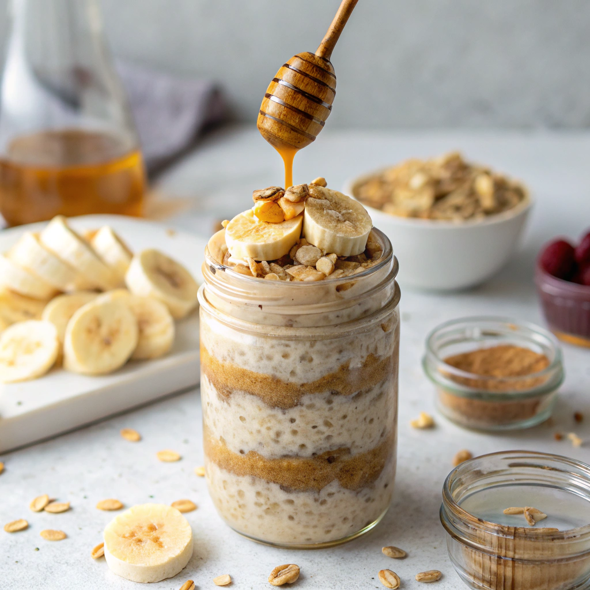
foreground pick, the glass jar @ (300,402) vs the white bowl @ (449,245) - The glass jar
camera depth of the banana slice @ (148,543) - 44.7 centimetres
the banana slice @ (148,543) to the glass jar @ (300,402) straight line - 8.4 centimetres
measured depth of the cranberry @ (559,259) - 59.2 centimetres
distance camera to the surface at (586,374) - 56.6 centimetres
